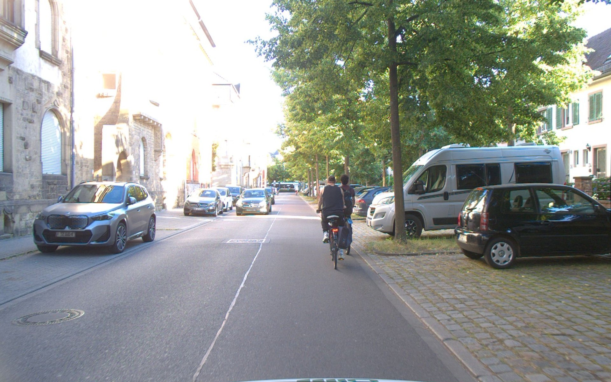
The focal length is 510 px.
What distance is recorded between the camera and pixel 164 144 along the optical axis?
3005cm

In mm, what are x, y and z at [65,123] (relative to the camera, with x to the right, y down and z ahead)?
(-8620, -2161, 18079)

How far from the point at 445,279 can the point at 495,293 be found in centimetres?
115

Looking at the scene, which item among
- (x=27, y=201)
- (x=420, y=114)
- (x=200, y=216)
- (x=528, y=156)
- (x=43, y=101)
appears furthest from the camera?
(x=200, y=216)

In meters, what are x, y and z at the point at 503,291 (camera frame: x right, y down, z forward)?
(2.67, 1.36, 7.12)

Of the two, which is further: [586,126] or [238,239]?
[586,126]

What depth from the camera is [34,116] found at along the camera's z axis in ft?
51.6

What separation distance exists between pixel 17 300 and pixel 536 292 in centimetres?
713

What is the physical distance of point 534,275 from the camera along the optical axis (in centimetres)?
813

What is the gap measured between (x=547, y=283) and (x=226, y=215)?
23.1 metres

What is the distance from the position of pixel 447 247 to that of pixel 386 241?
1571 millimetres

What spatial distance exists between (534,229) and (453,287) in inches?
104

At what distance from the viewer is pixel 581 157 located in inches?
1125

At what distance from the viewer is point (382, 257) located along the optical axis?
10.8m

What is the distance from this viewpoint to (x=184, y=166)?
37951 millimetres

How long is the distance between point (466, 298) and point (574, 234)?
11.9 feet

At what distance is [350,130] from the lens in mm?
23559

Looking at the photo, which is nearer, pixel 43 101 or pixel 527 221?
pixel 527 221

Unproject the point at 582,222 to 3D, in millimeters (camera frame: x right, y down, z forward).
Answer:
(4865, 592, 9174)

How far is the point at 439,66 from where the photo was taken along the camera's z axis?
1188 centimetres

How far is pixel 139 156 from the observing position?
2670 centimetres

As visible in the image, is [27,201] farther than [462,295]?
Yes

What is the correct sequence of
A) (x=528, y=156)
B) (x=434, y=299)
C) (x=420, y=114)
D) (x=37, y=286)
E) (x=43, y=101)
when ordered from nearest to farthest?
1. (x=434, y=299)
2. (x=37, y=286)
3. (x=420, y=114)
4. (x=528, y=156)
5. (x=43, y=101)
